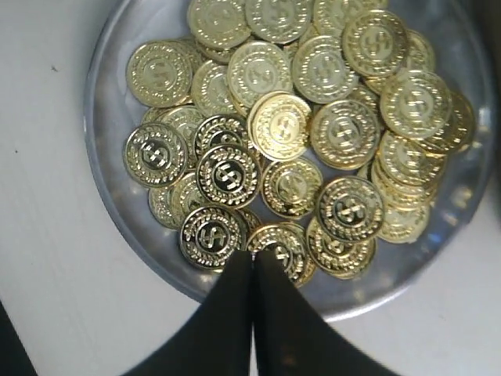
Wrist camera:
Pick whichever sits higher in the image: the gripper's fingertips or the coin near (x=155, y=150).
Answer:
the coin near (x=155, y=150)
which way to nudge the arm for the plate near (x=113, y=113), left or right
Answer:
left
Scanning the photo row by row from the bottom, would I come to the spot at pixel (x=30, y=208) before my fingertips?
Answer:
no
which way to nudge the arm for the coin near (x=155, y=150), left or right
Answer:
left
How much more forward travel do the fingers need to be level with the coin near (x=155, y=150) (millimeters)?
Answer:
around 90 mm
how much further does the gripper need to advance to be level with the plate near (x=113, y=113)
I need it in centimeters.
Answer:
around 9.9 cm
